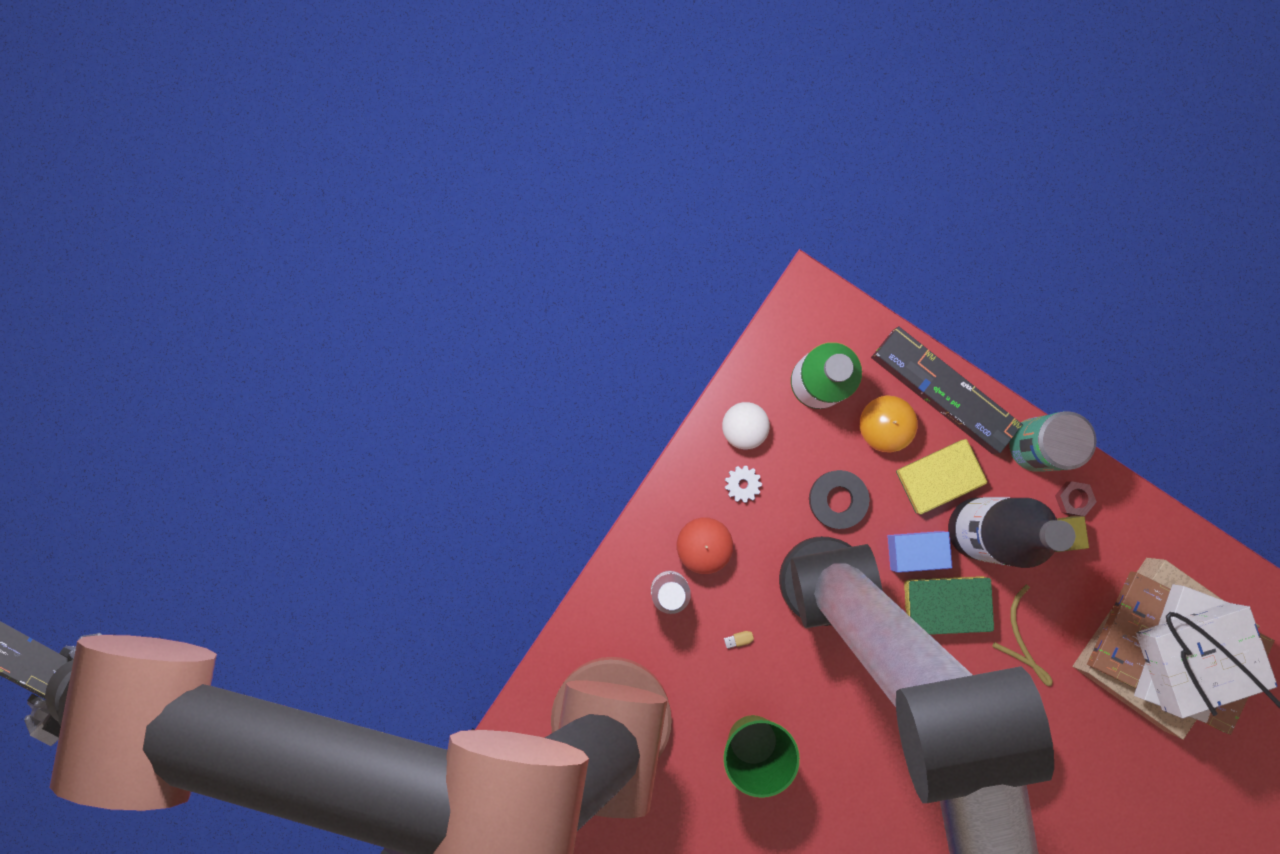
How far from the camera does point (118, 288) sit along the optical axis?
223.5 cm

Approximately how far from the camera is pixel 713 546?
148.9 cm

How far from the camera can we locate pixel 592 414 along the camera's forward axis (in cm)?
222.2

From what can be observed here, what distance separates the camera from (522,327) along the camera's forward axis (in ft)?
7.319

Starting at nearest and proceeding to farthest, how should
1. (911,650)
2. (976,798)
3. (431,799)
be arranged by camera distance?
1. (976,798)
2. (431,799)
3. (911,650)

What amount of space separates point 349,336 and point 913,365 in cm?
110.0

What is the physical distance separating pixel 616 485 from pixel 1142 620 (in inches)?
38.61

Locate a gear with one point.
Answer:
[748, 478]

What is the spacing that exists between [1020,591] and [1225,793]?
1.132 ft

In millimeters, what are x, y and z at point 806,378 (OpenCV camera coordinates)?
(189, -55, 1440)

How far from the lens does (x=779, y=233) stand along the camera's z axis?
2240 millimetres

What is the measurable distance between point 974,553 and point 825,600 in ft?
0.795

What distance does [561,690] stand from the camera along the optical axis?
4.946 feet

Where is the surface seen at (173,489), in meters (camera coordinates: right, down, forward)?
(-0.814, 0.109, 2.215)

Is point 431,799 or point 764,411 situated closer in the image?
point 431,799

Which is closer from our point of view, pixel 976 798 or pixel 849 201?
pixel 976 798

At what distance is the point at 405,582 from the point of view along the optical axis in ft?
7.237

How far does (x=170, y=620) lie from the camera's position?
7.226 feet
